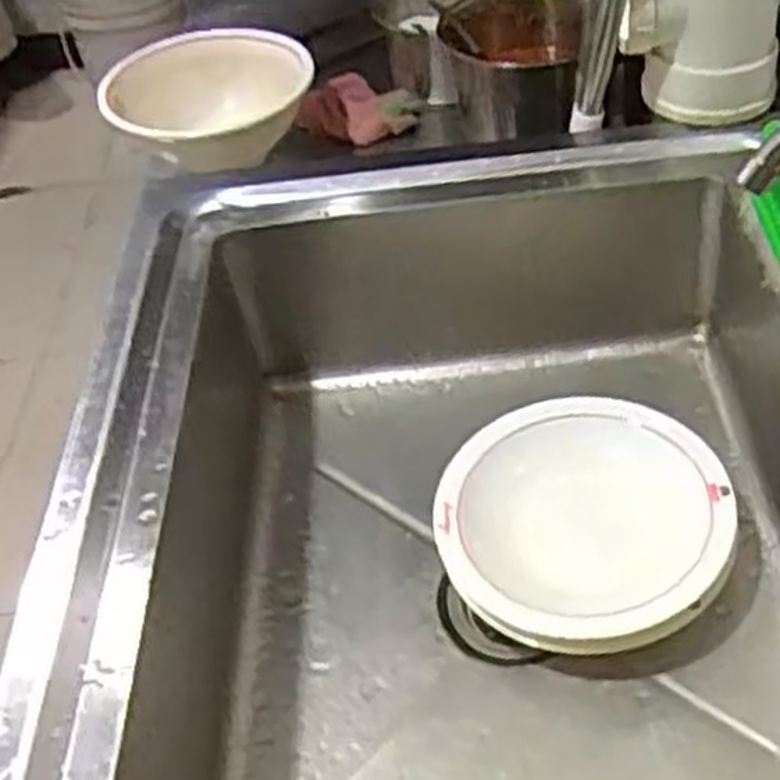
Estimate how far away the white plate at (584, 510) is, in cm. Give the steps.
Opposite edges: (431, 526), (738, 526)
True size ≈ 22.1 cm
Apparent size = 738 - 431 = 307 px
Focal length ≈ 1070 px
Distance = focal length · true size / apparent size = 1070 · 22.1 / 307 = 77.0 cm
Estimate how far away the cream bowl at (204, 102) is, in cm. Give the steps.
Opposite edges: (96, 91), (309, 89)
True size ≈ 21.2 cm
Apparent size = √((309 - 96)² + (91 - 89)²) = 213 px
Distance = focal length · true size / apparent size = 1070 · 21.2 / 213 = 106.5 cm
